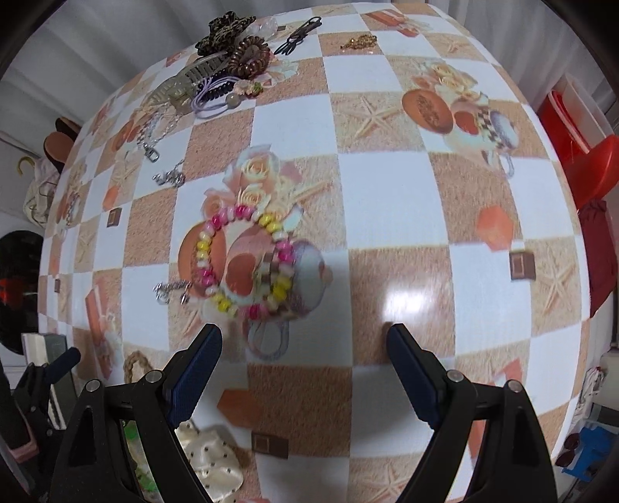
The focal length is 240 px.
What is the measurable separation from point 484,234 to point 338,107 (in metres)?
0.141

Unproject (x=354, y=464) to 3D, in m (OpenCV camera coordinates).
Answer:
(0.034, 0.132, 0.112)

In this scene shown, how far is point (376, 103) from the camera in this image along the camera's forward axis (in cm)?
15.0

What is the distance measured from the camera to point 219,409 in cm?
13.5

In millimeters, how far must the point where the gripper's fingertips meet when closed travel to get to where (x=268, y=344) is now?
26

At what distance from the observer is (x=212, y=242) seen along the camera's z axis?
15.5 cm

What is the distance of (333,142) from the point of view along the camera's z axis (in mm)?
150

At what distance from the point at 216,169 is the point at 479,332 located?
217mm

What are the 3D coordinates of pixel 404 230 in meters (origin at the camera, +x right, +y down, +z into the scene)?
(0.060, -0.020, 0.132)

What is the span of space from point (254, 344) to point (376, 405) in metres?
0.083

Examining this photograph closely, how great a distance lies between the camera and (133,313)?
0.162m

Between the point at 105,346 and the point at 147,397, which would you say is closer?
the point at 147,397

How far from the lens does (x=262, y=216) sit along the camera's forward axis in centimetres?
15.0

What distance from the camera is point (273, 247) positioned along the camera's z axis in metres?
0.146

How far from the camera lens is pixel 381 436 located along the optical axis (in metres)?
0.113

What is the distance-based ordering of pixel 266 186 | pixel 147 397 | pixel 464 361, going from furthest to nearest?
pixel 266 186 → pixel 464 361 → pixel 147 397

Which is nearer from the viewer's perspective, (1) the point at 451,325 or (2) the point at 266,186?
(1) the point at 451,325

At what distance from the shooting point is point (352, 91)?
15.6 centimetres

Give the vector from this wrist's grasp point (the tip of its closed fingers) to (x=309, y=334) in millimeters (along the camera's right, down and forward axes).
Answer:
(3, 4, 4)

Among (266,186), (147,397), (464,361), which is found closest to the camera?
(147,397)

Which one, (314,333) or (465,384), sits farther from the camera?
(314,333)

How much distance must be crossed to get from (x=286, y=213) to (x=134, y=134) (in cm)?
24.9

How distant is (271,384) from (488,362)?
140 mm

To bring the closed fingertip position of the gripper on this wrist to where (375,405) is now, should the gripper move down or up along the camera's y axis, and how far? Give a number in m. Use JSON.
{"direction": "down", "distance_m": 0.047}

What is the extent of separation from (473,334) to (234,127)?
234 millimetres

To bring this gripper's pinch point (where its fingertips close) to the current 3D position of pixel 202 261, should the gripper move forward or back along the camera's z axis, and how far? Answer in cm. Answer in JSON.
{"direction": "forward", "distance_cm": 2.3}

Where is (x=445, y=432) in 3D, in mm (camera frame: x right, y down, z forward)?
(39, 46, 44)
